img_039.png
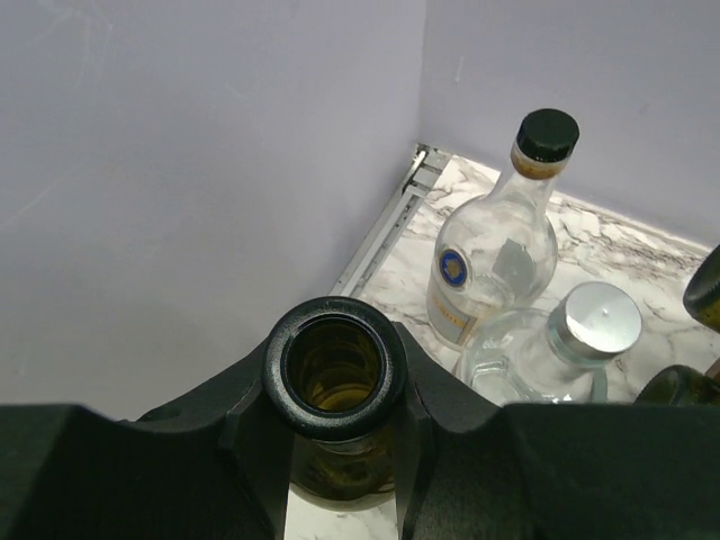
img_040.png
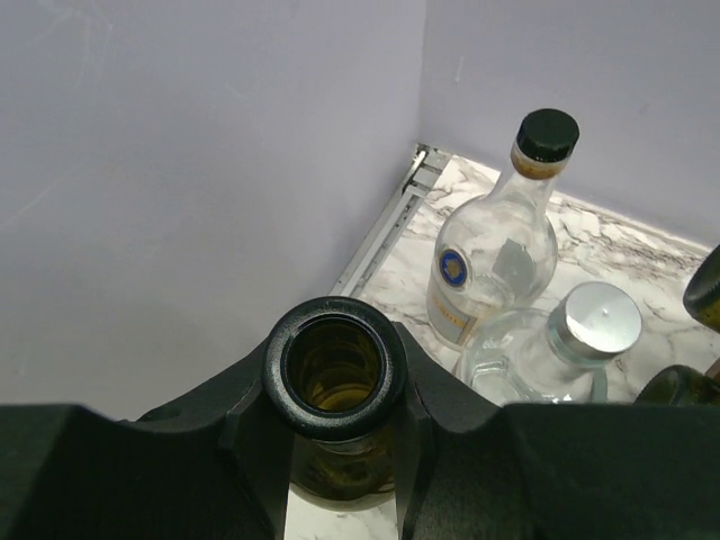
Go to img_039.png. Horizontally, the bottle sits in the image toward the right.
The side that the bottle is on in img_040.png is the right.
